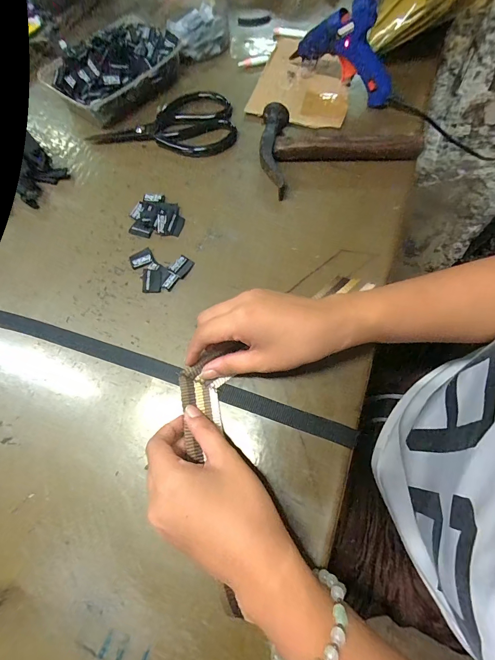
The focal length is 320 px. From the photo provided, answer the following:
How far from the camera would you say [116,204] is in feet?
1.260

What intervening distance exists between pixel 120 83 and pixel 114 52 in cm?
4.8

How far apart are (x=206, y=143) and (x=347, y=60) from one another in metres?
0.203

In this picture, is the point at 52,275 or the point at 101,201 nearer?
the point at 52,275

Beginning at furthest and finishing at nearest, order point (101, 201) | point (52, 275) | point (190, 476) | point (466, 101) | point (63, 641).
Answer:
point (466, 101) → point (101, 201) → point (52, 275) → point (63, 641) → point (190, 476)

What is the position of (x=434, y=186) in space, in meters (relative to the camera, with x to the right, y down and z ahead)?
(0.331, -0.253, 0.566)

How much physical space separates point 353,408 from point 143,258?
10.16 inches

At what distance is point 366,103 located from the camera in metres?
0.409

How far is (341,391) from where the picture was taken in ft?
0.954

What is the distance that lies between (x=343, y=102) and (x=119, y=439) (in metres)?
0.486

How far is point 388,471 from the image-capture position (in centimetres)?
33.7

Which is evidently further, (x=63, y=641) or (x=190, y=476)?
(x=63, y=641)

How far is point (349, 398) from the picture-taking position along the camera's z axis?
0.288 meters

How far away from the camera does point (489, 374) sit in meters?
0.225

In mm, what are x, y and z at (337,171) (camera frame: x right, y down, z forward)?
(106, -187, 379)

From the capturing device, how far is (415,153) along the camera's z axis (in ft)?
1.209

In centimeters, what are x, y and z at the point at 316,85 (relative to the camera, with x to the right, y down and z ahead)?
(9.5, -33.5, 43.8)

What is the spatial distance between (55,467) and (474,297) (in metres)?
0.379

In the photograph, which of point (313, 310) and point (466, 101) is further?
point (466, 101)

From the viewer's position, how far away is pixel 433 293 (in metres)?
0.272

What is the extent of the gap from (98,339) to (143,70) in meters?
0.364

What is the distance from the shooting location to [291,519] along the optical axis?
25.6cm

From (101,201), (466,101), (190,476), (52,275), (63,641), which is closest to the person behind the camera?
(190,476)
